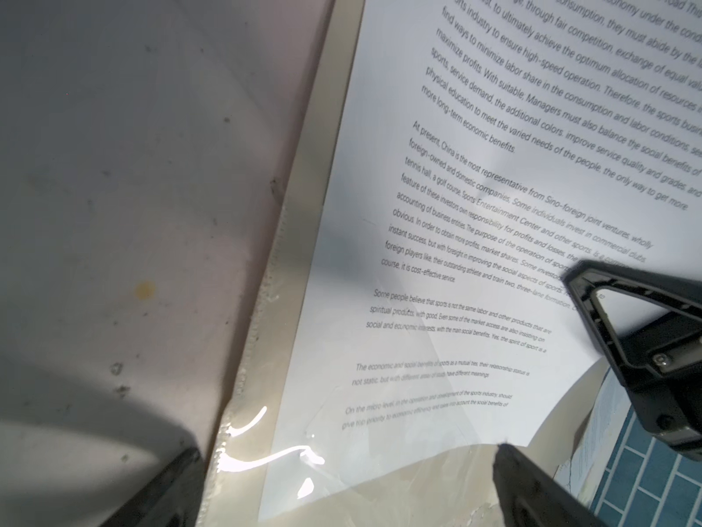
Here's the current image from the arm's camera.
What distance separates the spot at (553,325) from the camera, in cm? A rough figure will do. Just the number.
18
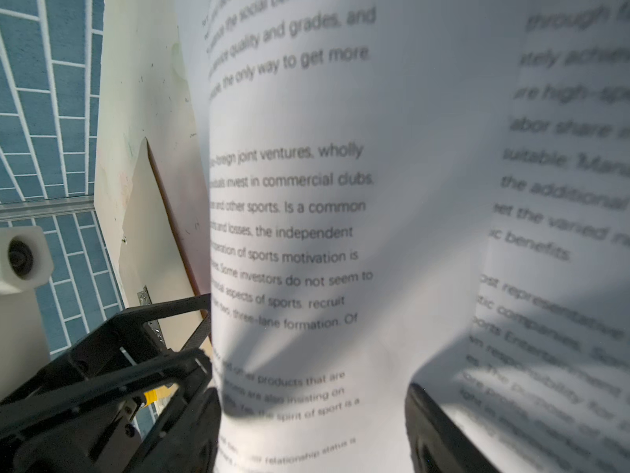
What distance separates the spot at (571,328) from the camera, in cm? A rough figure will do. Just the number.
7
